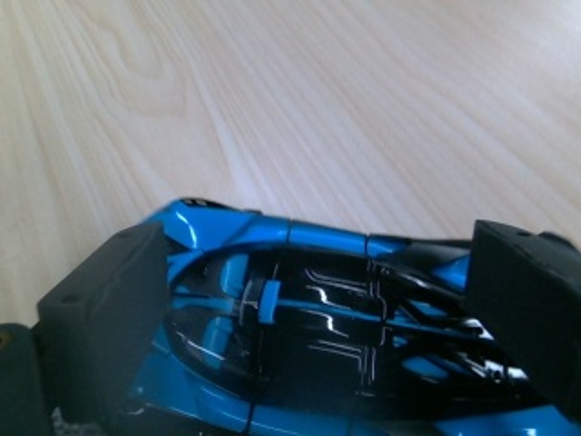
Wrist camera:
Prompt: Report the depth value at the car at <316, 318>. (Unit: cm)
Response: 9.9 cm

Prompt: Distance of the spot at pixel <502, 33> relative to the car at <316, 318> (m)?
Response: 0.195 m

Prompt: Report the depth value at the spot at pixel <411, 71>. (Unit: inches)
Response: 7.7 in

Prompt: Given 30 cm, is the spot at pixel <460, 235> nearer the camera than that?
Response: yes

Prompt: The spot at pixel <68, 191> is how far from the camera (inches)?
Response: 6.4 in

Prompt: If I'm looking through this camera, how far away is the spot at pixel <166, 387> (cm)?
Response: 10.2 cm

